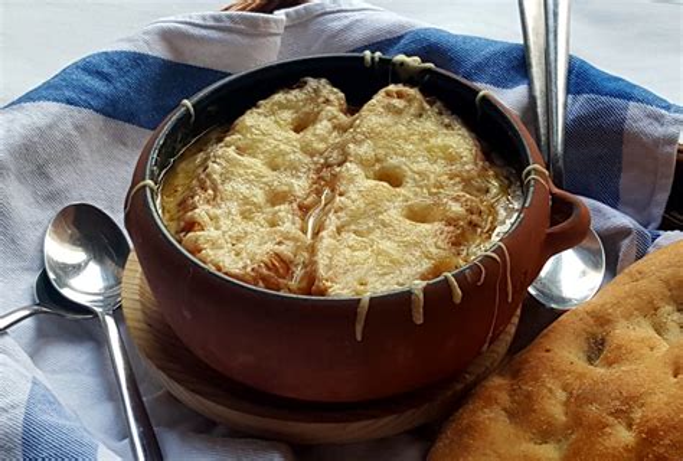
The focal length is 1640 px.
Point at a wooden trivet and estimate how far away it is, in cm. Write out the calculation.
Location: (273, 406)
Edge pixels: (143, 355), (445, 415)
Size in pixels = √((445 − 143)² + (415 − 355)²) = 308 px
Physical size ≈ 13.4 cm
Distance from the camera = focal length × physical size / size in pixels = 1640 × 13.4 / 308 = 71.4 cm
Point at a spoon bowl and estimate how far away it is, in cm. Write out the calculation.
Location: (87, 257)
Edge pixels: (71, 205), (101, 309)
Size in pixels = √((101 − 71)² + (309 − 205)²) = 108 px
Physical size ≈ 5.3 cm
Distance from the camera = focal length × physical size / size in pixels = 1640 × 5.3 / 108 = 80.5 cm
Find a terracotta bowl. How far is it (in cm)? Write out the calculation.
Location: (320, 323)
Edge pixels: (147, 271), (584, 232)
Size in pixels = √((584 − 147)² + (271 − 232)²) = 439 px
Physical size ≈ 18.4 cm
Distance from the camera = focal length × physical size / size in pixels = 1640 × 18.4 / 439 = 68.7 cm
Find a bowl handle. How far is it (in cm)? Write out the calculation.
Location: (565, 222)
Edge pixels: (543, 262), (572, 195)
Size in pixels = √((572 − 543)² + (262 − 195)²) = 73 px
Physical size ≈ 3.3 cm
Distance from the camera = focal length × physical size / size in pixels = 1640 × 3.3 / 73 = 74.1 cm
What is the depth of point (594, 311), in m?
0.73
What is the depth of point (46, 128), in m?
0.84
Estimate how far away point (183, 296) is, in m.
0.69
